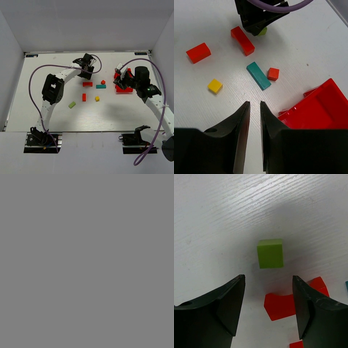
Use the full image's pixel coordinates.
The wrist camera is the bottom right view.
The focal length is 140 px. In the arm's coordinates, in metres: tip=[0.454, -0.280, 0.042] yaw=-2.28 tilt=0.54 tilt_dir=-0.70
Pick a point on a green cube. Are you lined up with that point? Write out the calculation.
Green cube: pixel (270, 253)
Where the gripper would land: (268, 268)
Error right in the picture ≈ 0.003 m
Error up in the picture ≈ 0.026 m
Picture right, in the arm's axes = (cos(yaw), sin(yaw)) = (cos(-2.28), sin(-2.28)) = (-0.651, -0.759)
Picture up, in the arm's axes = (-sin(yaw), cos(yaw)) = (0.759, -0.651)
Move = error right × picture right + error up × picture up = 0.003 × (-0.651, -0.759) + 0.026 × (0.759, -0.651) = (0.018, -0.019) m
Goal = tip + move = (0.454, -0.280) + (0.018, -0.019) = (0.472, -0.299) m
Length of the move = √(0.018² + (-0.019)²) = 0.026 m
Lined up (within 0.02 m)? 0.026 ≥ 0.02, so no
